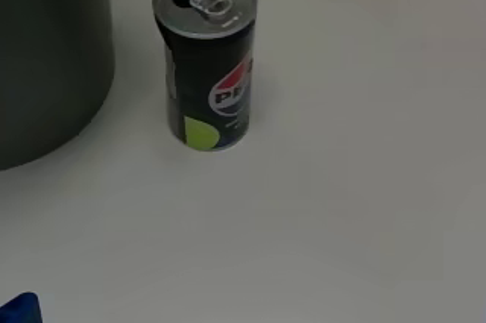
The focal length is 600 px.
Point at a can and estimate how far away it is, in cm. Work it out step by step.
Pixel: (205, 25)
Edges: (166, 56), (251, 56)
Span in pixels = 251 - 166 = 85 px
Actual span ≈ 4.4 cm
Distance = focal length * actual span / span in pixels = 600 * 4.4 / 85 = 31.1 cm
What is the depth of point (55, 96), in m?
0.328
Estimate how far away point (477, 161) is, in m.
0.378
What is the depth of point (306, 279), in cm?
32.9
